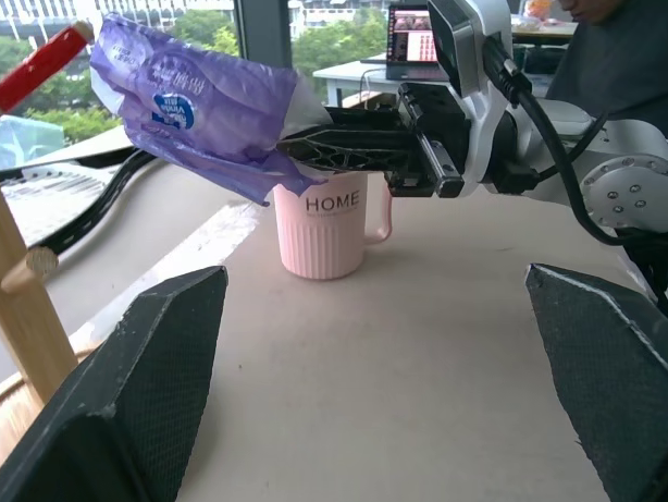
How far into the scene is the spot at column 210, row 330, counting from the camera (centimeters)? Digits only.
8.6
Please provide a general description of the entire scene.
A robotic arm holds a crumpled purple plastic package above a table, with a cup standing just behind it. Dark gripper fingers frame the lower corners of the view, and a wooden object with a red tip stands at the left. In the background, there are windows overlooking greenery, a laptop on a desk and part of a person in dark clothing.
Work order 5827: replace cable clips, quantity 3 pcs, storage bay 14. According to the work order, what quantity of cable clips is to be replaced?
The work order specifies 3 pcs of cable clips.
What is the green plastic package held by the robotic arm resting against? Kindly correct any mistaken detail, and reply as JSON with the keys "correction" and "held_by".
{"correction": "The package is purple, not green.", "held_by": "the black gripper of the robotic arm"}
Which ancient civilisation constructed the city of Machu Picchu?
Machu Picchu was constructed by the Inca civilisation.
What depth would a depth sensor at the camera report for the point @ column 326, row 232 (centimeters)? Digits only.
33.4
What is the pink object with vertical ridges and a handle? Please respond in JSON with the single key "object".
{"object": "mug"}
